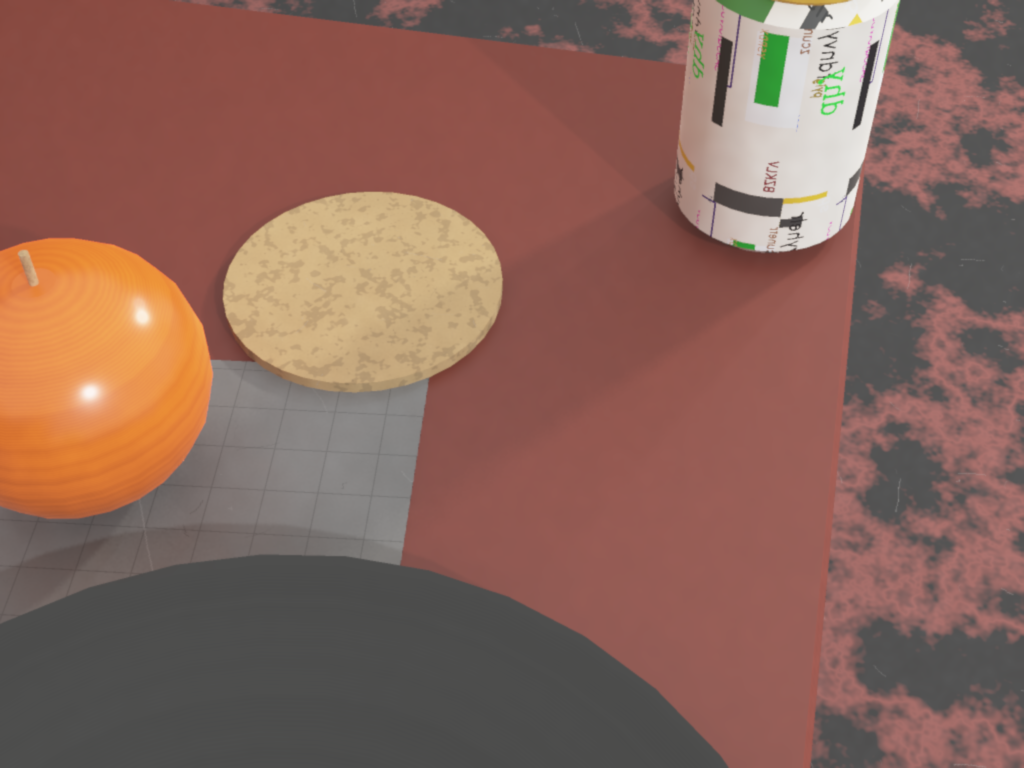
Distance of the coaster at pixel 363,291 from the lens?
Approximately 44.7 cm
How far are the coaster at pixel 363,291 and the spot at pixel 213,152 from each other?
Approximately 10.0 cm
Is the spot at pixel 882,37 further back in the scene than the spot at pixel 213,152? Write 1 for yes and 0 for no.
0
